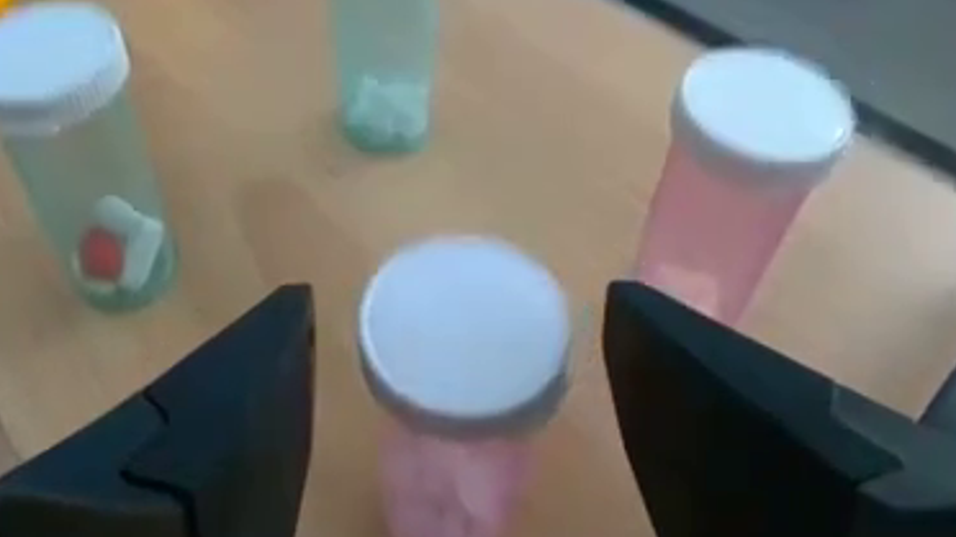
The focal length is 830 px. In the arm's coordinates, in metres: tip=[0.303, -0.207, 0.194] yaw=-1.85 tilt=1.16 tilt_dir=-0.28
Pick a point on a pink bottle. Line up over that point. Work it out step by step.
Pink bottle: at (453, 391)
Where the gripper would land: (474, 314)
Offset right in the image ~ -0.004 m
Offset up in the image ~ -0.014 m
Image right, in the arm's axes = (cos(yaw), sin(yaw)) = (cos(-1.85), sin(-1.85)) = (-0.276, -0.961)
Image up, in the arm's axes = (-sin(yaw), cos(yaw)) = (0.961, -0.276)
Move = offset right * image right + offset up * image up = -0.004 * (-0.276, -0.961) + (-0.014) * (0.961, -0.276) = (-0.012, 0.008) m
New position = tip + move = (0.303, -0.207) + (-0.012, 0.008) = (0.291, -0.199) m
Length of the move = sqrt((-0.012)**2 + 0.008**2) = 0.014 m
Lined up before moving (within 0.02 m)? 0.014 < 0.02, so yes
